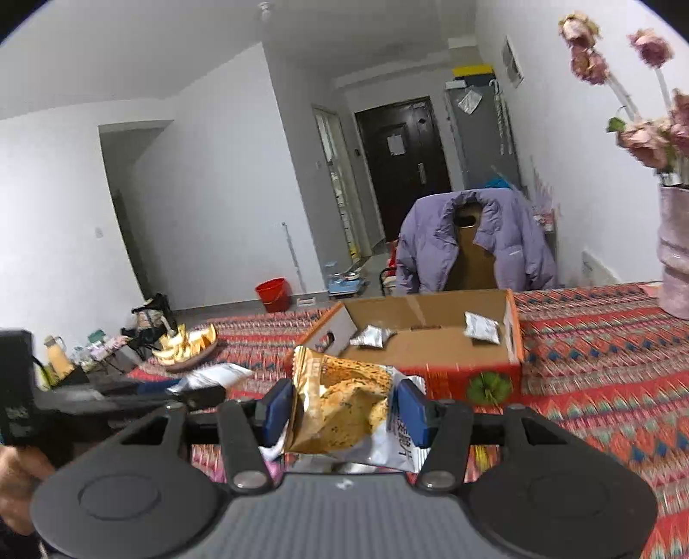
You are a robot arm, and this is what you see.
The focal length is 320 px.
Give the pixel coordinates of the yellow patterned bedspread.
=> There isn't a yellow patterned bedspread in this view.
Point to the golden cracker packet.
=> (345, 403)
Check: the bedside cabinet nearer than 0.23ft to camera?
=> I don't see the bedside cabinet anywhere in the frame.
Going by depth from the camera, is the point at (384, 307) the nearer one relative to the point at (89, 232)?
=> yes
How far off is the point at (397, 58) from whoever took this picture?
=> 11ft.
